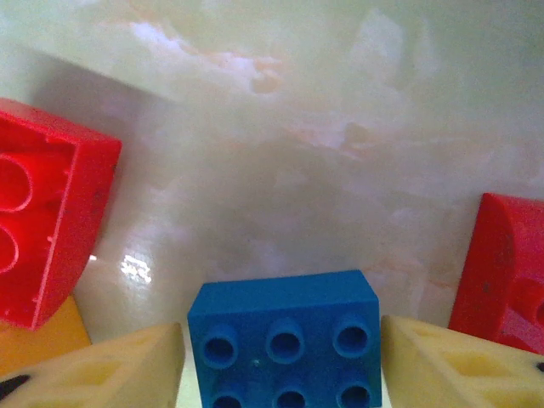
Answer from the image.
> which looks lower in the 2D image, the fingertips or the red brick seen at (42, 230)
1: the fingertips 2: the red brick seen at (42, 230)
1: the fingertips
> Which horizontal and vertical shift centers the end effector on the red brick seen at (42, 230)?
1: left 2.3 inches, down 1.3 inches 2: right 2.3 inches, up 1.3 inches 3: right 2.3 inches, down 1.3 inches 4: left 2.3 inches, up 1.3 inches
4: left 2.3 inches, up 1.3 inches
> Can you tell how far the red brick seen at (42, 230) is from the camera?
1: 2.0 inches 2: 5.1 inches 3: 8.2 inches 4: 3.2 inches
4: 3.2 inches
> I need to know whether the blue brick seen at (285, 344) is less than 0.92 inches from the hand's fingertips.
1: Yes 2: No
1: Yes
